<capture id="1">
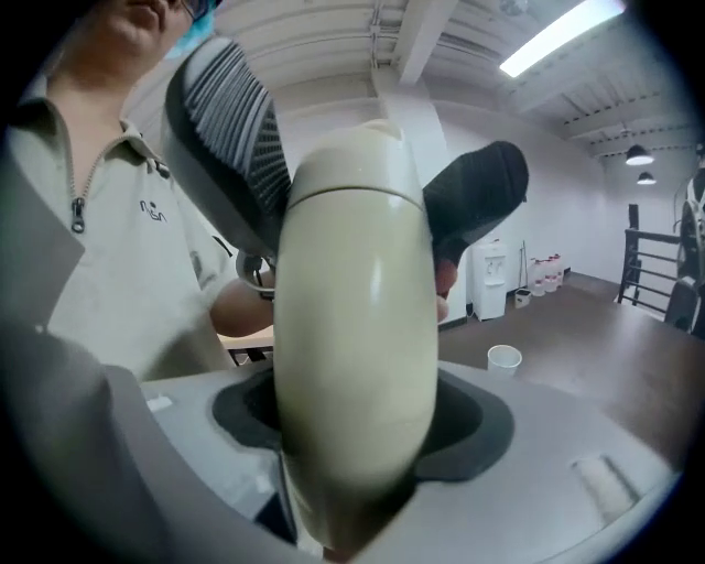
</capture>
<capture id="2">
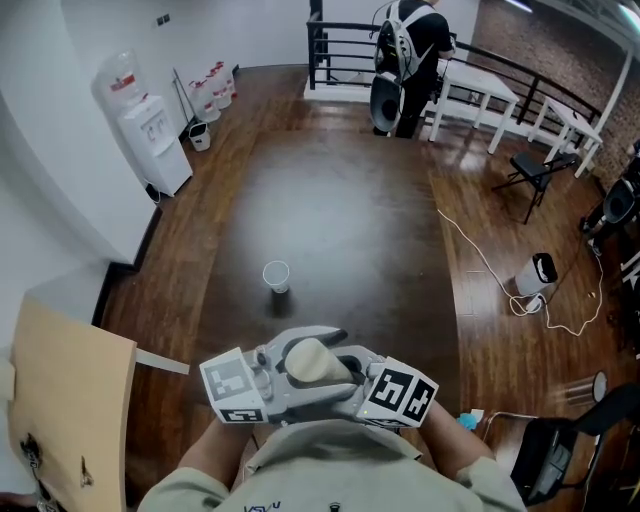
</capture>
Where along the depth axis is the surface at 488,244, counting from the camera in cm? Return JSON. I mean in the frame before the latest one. {"value_cm": 139}
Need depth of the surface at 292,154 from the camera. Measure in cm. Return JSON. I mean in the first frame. {"value_cm": 138}
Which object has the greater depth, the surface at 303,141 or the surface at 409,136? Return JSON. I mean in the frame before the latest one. {"value": "surface at 303,141"}
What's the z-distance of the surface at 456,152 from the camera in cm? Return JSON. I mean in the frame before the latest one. {"value_cm": 139}
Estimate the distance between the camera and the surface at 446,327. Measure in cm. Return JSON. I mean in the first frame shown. {"value_cm": 159}
